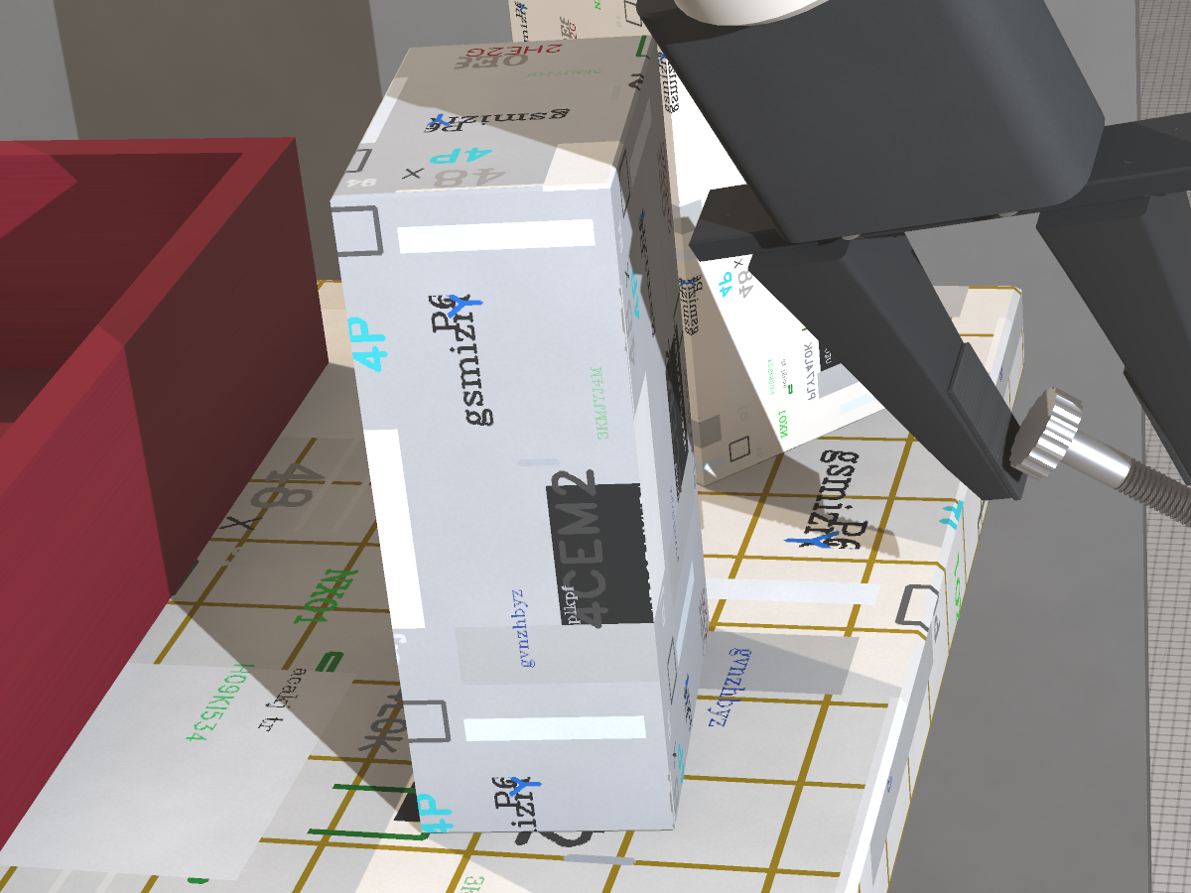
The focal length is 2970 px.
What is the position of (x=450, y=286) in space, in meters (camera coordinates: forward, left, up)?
(0.620, 0.030, 0.033)

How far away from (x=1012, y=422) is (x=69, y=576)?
24.2cm

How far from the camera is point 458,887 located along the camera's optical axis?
66.5 centimetres

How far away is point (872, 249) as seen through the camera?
0.595 meters

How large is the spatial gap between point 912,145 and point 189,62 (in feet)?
2.657

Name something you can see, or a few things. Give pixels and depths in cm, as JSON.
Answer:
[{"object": "box", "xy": [529, 431], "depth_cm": 63.4}]

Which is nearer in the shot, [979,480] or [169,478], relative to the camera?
[979,480]

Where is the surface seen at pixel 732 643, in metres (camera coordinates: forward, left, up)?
(0.749, -0.035, -0.050)

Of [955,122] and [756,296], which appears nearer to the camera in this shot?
[955,122]

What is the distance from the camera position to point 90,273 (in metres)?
0.915

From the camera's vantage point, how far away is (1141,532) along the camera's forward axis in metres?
1.312

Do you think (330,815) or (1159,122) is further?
(330,815)

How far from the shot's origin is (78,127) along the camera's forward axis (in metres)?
1.346

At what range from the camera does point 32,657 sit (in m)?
0.712

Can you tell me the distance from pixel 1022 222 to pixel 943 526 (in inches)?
19.20

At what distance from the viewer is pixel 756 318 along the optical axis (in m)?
0.817

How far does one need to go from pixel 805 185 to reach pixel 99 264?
0.394 meters

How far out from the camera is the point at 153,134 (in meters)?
1.339
